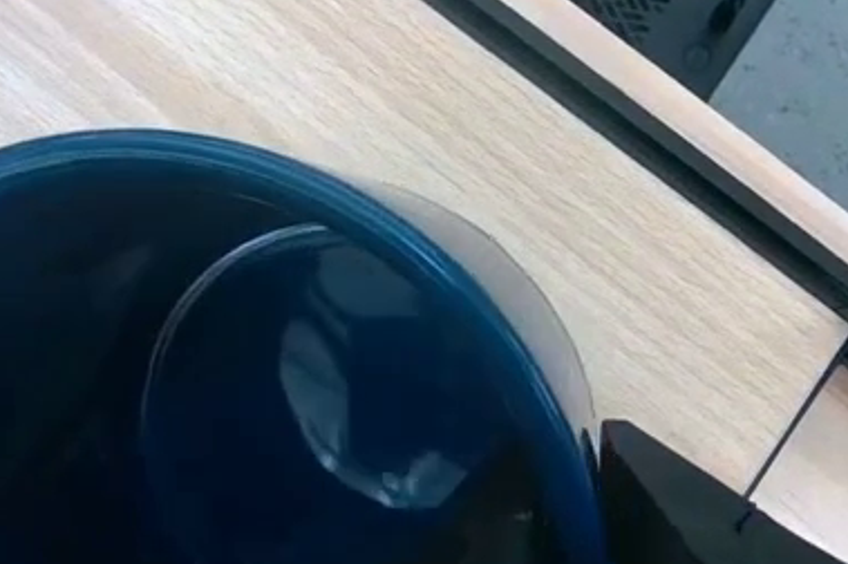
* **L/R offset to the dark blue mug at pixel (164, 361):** 8.1 cm left
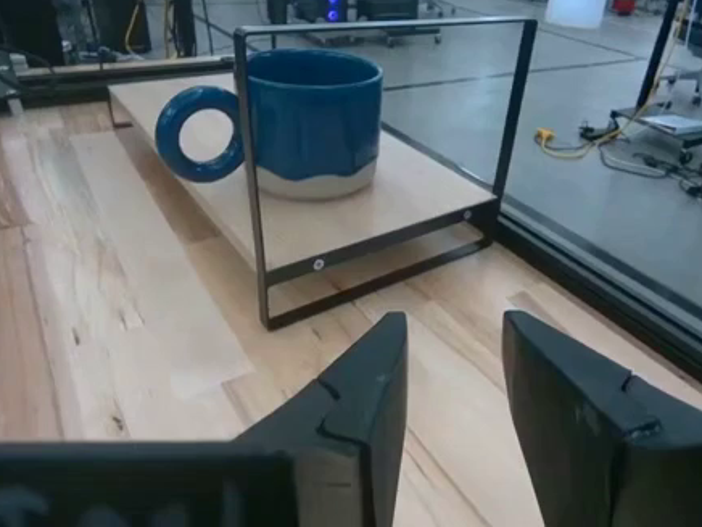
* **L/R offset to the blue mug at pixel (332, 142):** 6.2 cm left
